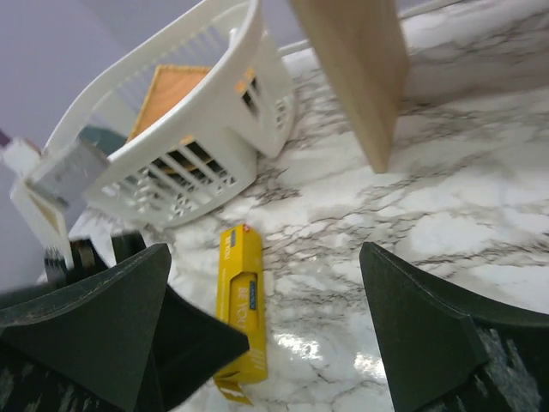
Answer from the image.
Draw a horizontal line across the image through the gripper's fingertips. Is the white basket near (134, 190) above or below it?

above

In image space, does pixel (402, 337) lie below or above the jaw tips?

below

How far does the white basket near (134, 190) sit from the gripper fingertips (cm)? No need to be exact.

about 33 centimeters

